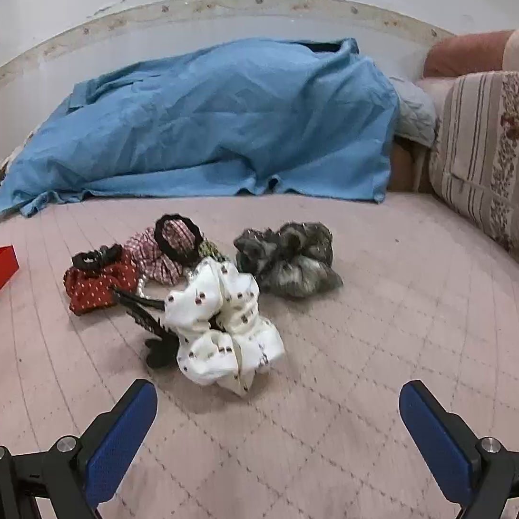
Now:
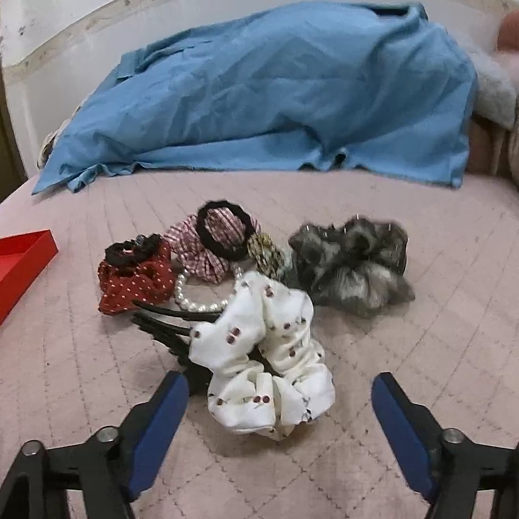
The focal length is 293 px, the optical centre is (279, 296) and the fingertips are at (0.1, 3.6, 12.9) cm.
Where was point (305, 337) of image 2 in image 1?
[254, 308]
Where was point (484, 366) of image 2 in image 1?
[411, 329]
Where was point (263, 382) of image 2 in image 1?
[224, 340]
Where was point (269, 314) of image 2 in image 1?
[225, 287]
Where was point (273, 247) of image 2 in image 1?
[219, 254]
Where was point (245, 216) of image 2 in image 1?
[194, 228]
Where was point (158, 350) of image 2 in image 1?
[126, 339]
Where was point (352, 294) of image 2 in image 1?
[289, 280]
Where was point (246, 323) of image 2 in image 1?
[209, 290]
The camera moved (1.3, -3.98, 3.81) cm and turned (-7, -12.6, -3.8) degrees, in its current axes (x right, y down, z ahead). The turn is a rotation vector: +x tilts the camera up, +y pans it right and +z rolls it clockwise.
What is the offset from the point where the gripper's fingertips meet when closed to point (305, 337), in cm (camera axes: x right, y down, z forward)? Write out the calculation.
Match in image 1: (254, 308)
Lens distortion: small
With the camera's turn undone = (254, 308) rotated by (7, 12.6, 3.8) degrees = (319, 272)
Parallax in y = 272 − 337 = -65 px
Pixels from centre = 272 − 296 = -24 px
Depth = (focal length × move down − pixels from centre × move ahead) ÷ parallax = (293 × (-3.98) − (-24) × 3.81) ÷ (-65) = (-1166.14 − (-91.44)) ÷ (-65) = -1074.7 ÷ (-65) = 16.5 cm
Right of the camera = (x − centre x) × depth ÷ focal length = (305 − 279) × 16.5 ÷ 293 = 1.5 cm
Down from the camera = (y − centre y) × depth ÷ focal length = (337 − 296) × 16.5 ÷ 293 = 2.3 cm
Offset = (right, down, depth) − fingertips = (1.5, 2.3, 16.5) − (0.1, 3.6, 12.9) = (1.4, -1.3, 3.6) cm
Is that point where the fingertips would close? no
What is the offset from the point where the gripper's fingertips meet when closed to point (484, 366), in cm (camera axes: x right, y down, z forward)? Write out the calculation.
Match in image 1: (411, 329)
Lens distortion: too large to triangulate
Depth ≈ 17.0 cm
Right of the camera ≈ 15.0 cm
Down from the camera ≈ 5.1 cm
Offset = (right, down, depth) − fingertips = (15.0, 5.1, 17.0) − (0.1, 3.6, 12.9) = (14.9, 1.5, 4.1) cm
Is that point where the fingertips would close? no
